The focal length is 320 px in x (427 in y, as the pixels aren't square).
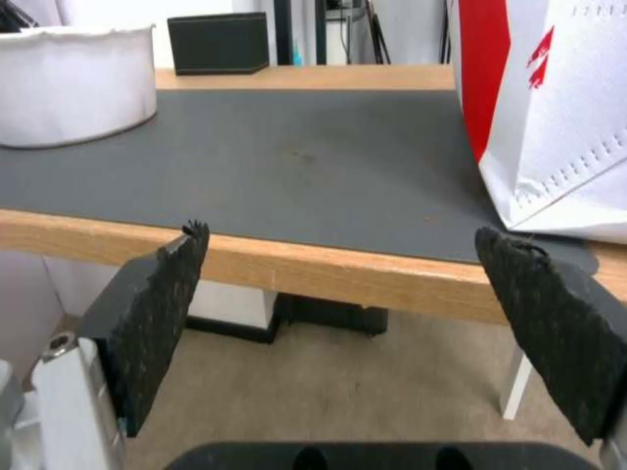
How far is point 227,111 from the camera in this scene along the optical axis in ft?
1.597

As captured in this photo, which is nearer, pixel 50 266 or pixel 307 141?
pixel 307 141

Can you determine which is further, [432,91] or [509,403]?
[509,403]

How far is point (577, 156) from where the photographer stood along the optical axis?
0.603 ft

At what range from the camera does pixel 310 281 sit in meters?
0.215

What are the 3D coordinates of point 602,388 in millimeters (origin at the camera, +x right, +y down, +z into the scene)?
(67, 28, 73)

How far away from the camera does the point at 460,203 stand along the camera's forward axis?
0.248 metres

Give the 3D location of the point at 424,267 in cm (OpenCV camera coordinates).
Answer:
(6.7, 1.7, 19.5)

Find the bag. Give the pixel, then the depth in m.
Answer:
(555, 119), 0.183 m

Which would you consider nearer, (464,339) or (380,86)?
(380,86)

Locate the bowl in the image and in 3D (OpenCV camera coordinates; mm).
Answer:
(71, 84), at (-270, -121, 356)

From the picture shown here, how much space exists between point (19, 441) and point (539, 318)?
12.8 centimetres

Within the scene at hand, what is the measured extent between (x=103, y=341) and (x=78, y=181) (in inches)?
12.55

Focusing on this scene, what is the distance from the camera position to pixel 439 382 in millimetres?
1061

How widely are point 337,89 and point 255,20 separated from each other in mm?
294

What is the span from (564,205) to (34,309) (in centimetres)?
157.8

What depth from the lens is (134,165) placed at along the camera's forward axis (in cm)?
34.4

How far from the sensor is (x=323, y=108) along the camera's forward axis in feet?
1.579

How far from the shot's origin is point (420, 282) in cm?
19.4
